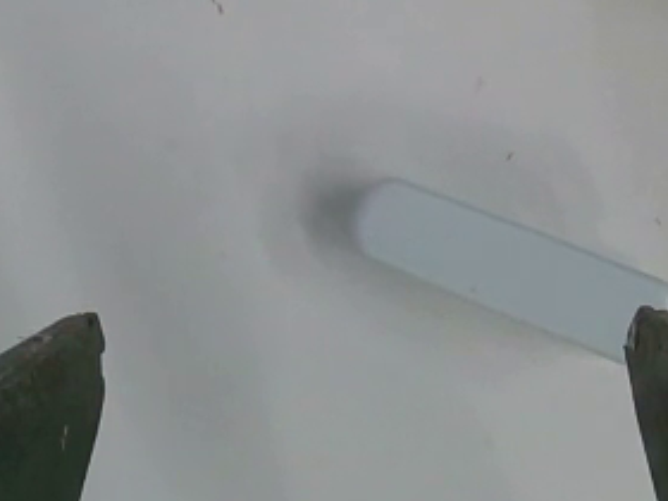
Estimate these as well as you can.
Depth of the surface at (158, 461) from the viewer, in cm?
Its depth is about 33.0 cm.
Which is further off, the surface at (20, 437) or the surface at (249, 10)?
That would be the surface at (249, 10).
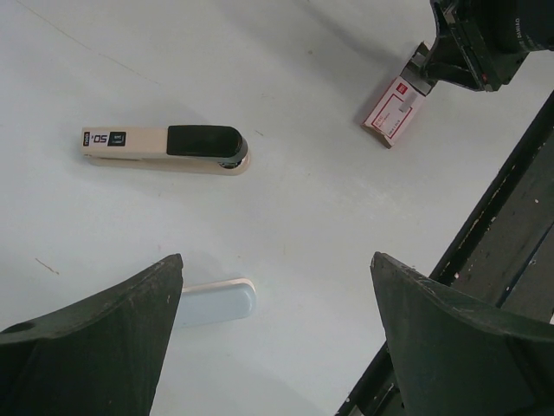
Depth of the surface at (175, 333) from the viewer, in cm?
Its depth is about 32.0 cm.
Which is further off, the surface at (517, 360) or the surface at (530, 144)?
That would be the surface at (530, 144).
